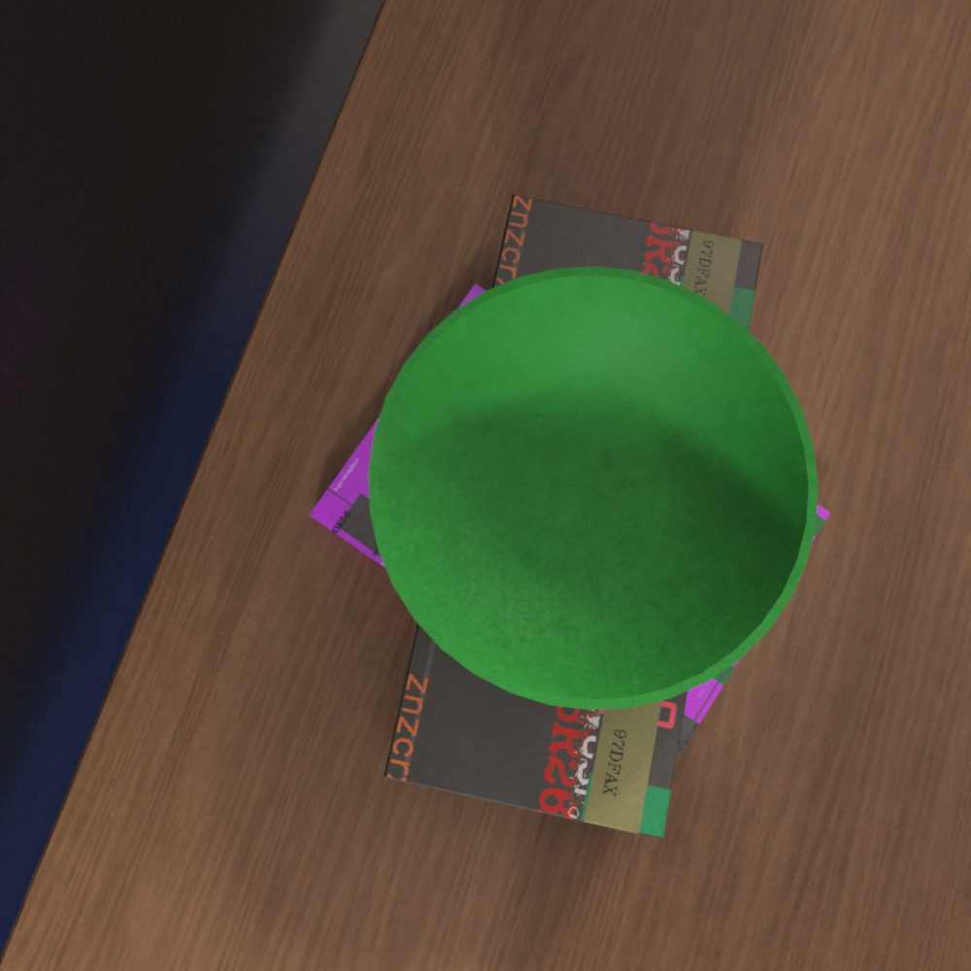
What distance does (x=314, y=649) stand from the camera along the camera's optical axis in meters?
0.359

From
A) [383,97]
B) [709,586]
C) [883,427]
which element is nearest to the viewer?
[709,586]

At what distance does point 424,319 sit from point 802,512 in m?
0.184

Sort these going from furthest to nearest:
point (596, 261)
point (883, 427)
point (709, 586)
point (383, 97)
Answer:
point (383, 97) → point (883, 427) → point (596, 261) → point (709, 586)

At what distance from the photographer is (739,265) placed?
0.324 m

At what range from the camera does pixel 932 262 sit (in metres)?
0.387

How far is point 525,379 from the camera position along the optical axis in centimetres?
30.7

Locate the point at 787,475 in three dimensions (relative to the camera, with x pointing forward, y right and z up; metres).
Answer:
(0.279, 0.096, 0.003)

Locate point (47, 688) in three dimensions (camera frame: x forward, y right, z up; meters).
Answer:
(0.350, -0.174, -0.081)

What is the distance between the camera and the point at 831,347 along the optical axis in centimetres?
38.0

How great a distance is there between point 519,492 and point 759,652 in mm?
131

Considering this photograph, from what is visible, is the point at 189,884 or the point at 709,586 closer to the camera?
the point at 709,586

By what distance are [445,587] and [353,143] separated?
0.731 feet

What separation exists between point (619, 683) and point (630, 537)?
5.5 cm

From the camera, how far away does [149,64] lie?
27.9cm

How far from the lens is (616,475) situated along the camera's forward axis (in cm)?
30.7

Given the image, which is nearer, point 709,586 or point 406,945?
point 709,586

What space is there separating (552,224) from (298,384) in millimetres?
128

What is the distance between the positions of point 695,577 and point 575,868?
0.441ft

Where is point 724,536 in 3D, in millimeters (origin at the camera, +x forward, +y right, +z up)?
(294, 80, -17)

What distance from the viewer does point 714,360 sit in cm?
29.1

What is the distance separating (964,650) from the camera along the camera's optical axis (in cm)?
35.9

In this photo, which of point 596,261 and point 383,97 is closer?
point 596,261
